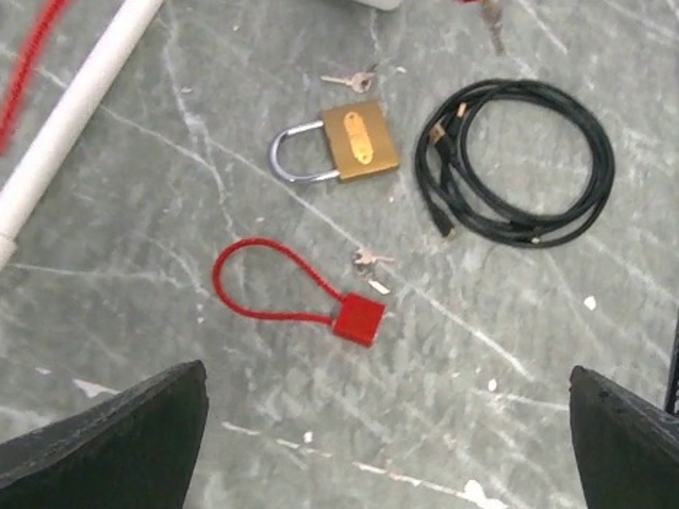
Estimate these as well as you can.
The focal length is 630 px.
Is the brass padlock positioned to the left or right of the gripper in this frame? left
